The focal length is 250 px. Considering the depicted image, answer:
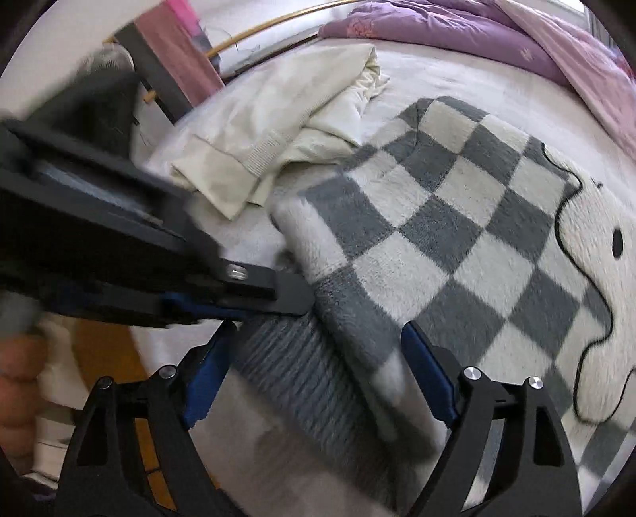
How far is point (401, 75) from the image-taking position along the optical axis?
0.383 m

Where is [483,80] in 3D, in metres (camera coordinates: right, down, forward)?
(0.348, -0.378, 0.325)

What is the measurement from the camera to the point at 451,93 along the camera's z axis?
1.024 feet

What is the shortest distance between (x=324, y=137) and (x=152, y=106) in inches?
57.41

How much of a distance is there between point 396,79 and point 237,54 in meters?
1.533

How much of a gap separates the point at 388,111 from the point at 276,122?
18.6 cm

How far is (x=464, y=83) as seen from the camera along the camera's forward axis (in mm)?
326

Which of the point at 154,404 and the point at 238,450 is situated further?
the point at 238,450

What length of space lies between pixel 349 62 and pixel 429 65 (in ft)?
1.031

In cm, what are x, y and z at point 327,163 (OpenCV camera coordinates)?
(0.9, -11.5, 28.2)

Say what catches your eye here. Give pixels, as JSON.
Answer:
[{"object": "checked sweater", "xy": [457, 223]}]

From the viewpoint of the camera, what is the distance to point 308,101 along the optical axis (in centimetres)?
25.6

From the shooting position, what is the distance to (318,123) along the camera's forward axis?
26.4 cm

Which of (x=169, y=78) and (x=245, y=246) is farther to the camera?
(x=169, y=78)

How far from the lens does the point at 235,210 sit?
27.6 centimetres

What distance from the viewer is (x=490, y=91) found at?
30.0cm

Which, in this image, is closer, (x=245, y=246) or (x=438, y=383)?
(x=438, y=383)
